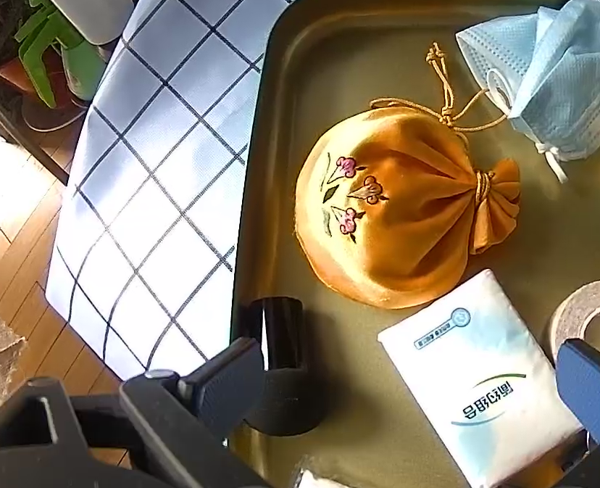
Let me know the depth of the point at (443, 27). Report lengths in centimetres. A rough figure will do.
25 cm
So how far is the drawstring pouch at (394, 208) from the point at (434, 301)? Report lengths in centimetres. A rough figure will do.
4 cm
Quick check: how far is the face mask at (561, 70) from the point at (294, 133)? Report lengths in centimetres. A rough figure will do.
13 cm
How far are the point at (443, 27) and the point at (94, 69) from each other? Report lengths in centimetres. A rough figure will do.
51 cm
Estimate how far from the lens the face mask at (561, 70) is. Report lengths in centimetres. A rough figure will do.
19 cm
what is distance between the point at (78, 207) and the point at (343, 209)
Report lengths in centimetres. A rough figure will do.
18 cm
